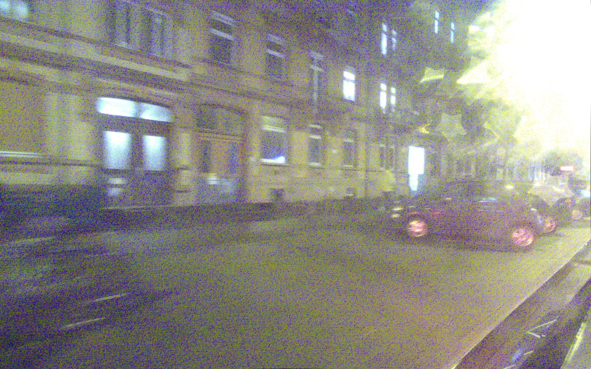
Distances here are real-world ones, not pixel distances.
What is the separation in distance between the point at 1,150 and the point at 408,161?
21161mm

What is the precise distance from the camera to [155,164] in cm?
1104

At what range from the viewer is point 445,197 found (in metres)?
7.48

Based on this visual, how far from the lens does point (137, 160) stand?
418 inches

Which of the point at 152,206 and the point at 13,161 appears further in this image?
the point at 152,206

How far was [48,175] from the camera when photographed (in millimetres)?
8885

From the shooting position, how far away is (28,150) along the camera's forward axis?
8.74 m

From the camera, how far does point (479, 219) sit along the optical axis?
7.28m

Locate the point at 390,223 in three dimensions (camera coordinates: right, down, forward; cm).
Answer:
(264, 109, 814)

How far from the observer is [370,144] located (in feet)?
61.4

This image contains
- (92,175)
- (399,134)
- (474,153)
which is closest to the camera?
(92,175)

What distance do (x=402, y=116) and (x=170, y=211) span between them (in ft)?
49.1

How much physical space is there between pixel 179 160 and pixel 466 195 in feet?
30.3

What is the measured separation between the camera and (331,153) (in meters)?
16.6

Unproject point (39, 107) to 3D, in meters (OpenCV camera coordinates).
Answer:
(-7.27, -2.04, 8.82)

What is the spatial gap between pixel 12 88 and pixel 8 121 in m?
0.89

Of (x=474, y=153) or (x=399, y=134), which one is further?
(x=474, y=153)

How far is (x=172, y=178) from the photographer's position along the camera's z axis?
11215 millimetres

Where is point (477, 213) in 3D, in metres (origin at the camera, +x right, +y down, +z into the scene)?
(4.43, 0.74, 7.29)

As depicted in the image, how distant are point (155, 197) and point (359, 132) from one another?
12.0 meters

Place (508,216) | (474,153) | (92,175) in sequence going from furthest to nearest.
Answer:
(474,153) → (92,175) → (508,216)

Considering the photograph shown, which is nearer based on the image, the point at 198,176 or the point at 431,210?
the point at 431,210

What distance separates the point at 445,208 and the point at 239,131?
929cm
